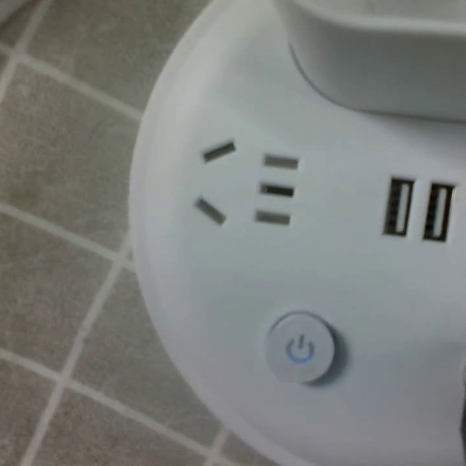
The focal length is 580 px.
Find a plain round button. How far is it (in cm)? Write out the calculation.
Position in the image: (299, 345)
Opposite edges: (299, 312), (299, 382)
Size in pixels = 382 - 312 = 70 px
Actual size ≈ 1.6 cm
Depth = focal length * actual size / size in pixels = 580 * 1.6 / 70 = 13.3 cm
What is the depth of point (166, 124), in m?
0.141
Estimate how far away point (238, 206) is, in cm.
13.7
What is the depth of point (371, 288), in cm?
13.4
